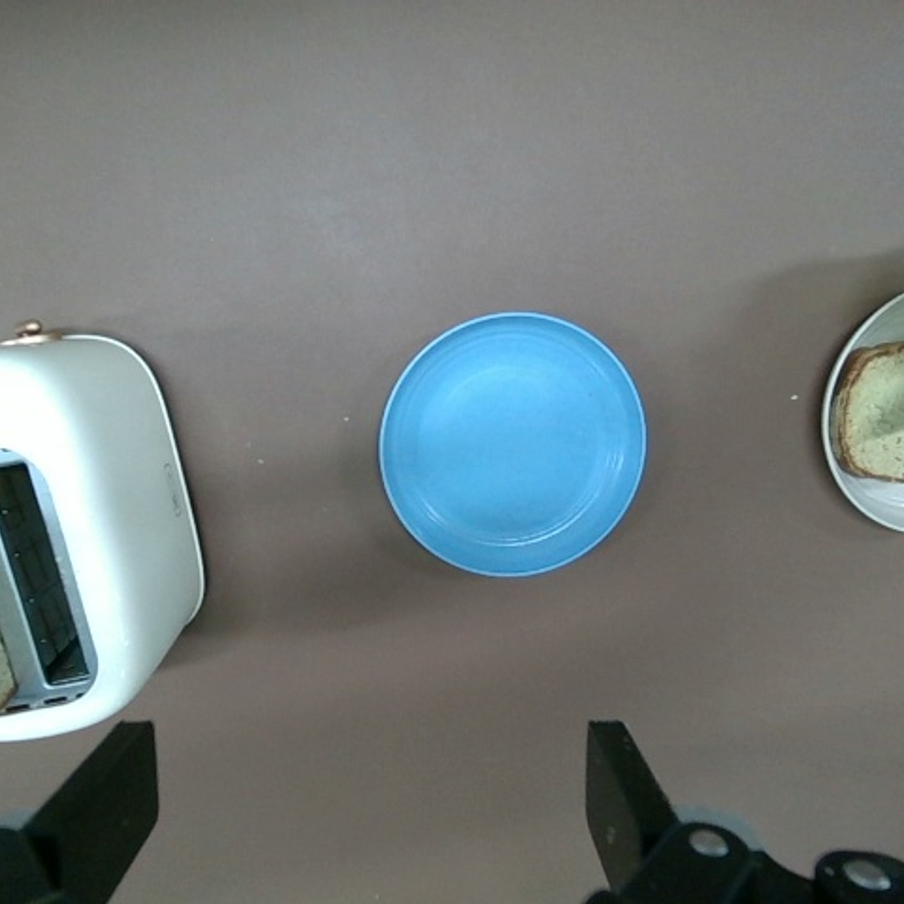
<question>Taking leftward in the camera view as positive, is the sideways position of the toaster minus that of the gripper positive or negative?
Options: negative | positive</question>
<answer>positive</answer>
<question>If the camera image were accidentally flipped horizontally once, which side of the gripper would the toaster be on, left or right?
Options: right | left</question>
<answer>right</answer>
